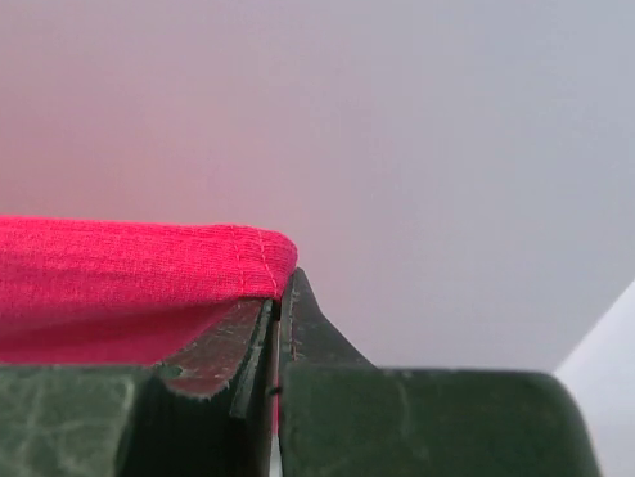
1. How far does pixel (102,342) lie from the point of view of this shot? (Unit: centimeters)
15.8 cm
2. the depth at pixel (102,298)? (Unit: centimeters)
14.5 cm
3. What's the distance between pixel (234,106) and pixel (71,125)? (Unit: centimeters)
11.6 cm
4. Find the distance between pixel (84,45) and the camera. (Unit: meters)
0.311 m
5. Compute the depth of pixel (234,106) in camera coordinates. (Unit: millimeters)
338 mm
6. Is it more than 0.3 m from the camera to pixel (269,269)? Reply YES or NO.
NO
